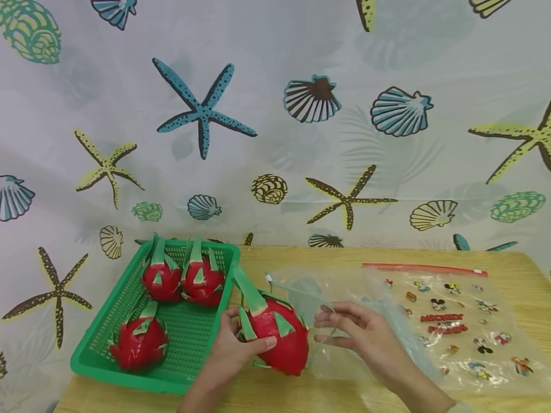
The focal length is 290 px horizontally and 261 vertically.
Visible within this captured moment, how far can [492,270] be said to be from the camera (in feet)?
2.382

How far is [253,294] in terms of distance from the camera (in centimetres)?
45.9

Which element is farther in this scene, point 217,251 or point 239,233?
point 239,233

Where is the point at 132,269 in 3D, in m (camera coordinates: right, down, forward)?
(-0.330, 0.162, 0.630)

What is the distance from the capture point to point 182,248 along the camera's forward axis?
70.9 cm

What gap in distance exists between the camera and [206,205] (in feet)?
2.246

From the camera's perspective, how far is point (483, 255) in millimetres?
769

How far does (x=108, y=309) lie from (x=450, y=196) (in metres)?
0.765

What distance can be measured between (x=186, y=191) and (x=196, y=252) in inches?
6.47

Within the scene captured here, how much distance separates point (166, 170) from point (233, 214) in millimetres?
209

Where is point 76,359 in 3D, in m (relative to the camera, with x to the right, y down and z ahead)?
(-0.365, 0.312, 0.486)

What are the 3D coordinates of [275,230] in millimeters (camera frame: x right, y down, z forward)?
(-1, 72, 771)

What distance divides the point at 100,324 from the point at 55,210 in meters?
0.271

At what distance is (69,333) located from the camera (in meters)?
0.537

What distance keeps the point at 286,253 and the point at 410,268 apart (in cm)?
29.5

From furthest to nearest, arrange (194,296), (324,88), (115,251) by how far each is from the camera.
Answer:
(115,251), (194,296), (324,88)

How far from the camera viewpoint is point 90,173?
550mm

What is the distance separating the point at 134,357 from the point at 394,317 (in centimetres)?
52.1

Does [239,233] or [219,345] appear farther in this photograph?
[239,233]

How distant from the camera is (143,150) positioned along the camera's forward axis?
1.979 feet

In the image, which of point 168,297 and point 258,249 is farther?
point 258,249

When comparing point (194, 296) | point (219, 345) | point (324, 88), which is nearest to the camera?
point (219, 345)

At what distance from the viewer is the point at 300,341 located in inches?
18.01
